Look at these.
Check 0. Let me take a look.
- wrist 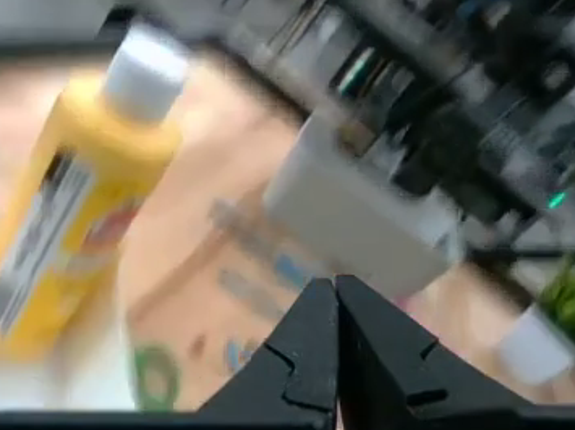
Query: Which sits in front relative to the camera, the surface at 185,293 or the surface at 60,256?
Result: The surface at 60,256
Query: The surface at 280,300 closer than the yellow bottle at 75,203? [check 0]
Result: No
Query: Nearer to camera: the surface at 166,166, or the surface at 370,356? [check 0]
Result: The surface at 370,356
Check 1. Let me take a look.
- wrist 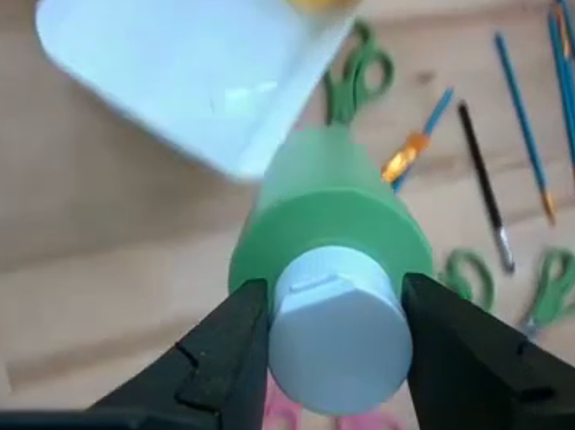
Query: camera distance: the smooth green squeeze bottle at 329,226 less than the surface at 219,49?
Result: Yes
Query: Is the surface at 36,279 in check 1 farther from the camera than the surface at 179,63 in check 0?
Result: Yes
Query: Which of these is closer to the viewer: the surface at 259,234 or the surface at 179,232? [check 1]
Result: The surface at 259,234
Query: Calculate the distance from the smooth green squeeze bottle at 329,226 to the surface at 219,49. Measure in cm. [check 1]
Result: Roughly 26.0 centimeters
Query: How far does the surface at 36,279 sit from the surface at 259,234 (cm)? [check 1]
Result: Roughly 24.5 centimeters
